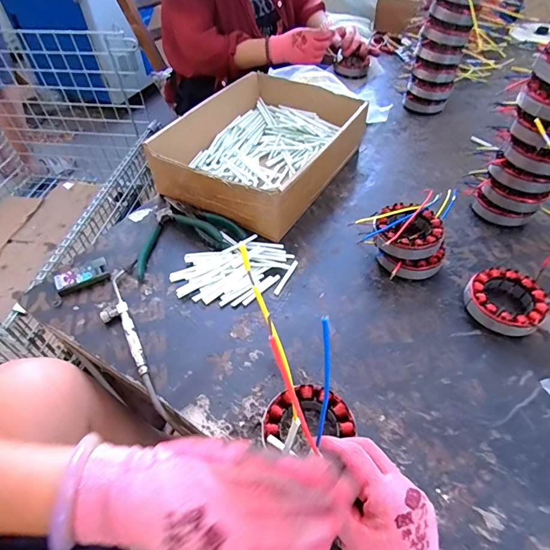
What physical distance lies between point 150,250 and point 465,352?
433 millimetres

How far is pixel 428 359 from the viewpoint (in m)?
0.42

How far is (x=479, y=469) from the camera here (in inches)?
13.74

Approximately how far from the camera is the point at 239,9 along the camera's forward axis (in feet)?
3.15

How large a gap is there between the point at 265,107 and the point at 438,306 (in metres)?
0.51

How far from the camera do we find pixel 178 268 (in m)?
0.52

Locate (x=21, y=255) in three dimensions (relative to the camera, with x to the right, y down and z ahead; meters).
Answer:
(-0.802, -0.062, 1.186)

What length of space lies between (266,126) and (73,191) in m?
0.99

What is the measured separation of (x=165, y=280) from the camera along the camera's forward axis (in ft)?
1.66

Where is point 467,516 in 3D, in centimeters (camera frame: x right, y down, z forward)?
(16.8, 21.0, 32.7)

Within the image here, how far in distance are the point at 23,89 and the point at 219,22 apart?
2.438 feet

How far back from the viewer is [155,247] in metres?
0.55

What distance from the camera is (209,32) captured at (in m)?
0.90

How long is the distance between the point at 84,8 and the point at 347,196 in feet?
5.58

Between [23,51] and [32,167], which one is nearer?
[23,51]

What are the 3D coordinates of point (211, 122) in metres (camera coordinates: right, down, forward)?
(-0.114, -0.272, 0.669)

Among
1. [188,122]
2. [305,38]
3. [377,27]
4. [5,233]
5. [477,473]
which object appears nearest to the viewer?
[477,473]

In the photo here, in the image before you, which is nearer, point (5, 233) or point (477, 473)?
point (477, 473)

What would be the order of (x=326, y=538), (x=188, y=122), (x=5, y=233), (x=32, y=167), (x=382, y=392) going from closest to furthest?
(x=326, y=538), (x=382, y=392), (x=188, y=122), (x=5, y=233), (x=32, y=167)

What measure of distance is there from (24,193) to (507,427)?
170.3 cm

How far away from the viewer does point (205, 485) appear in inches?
8.59

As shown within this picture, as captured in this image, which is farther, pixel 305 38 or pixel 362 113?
pixel 305 38

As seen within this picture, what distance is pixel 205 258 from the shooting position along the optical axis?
0.52 metres
